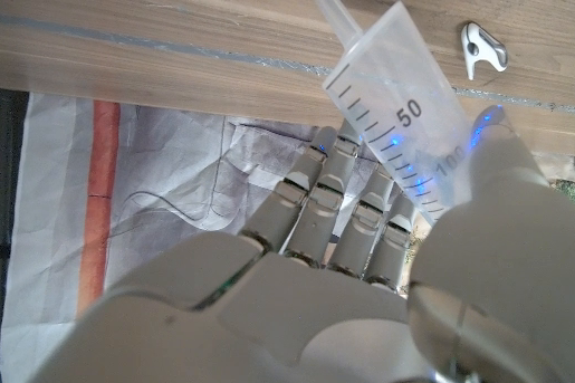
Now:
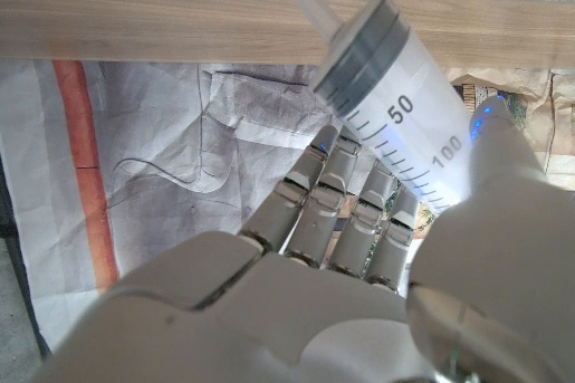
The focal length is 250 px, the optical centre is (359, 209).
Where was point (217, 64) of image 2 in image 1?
[242, 118]
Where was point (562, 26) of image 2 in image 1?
[537, 122]
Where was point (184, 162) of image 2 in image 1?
[195, 200]
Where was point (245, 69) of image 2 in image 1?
[266, 125]
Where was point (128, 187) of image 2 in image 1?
[135, 218]
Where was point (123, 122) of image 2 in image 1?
[145, 158]
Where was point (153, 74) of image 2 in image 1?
[183, 120]
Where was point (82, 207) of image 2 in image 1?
[83, 233]
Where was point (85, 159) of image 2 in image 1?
[100, 188]
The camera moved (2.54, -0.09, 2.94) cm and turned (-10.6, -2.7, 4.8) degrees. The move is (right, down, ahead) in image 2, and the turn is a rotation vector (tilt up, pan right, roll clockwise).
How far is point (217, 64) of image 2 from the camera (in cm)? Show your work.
Same point in image 1: (242, 118)
Lens distortion: small, but non-square pixels can throw off triangulation
Depth by eye ~ 46.6 cm
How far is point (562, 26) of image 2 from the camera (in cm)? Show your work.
Same point in image 1: (537, 122)
Lens distortion: small, but non-square pixels can throw off triangulation
Depth by eye ~ 36.6 cm
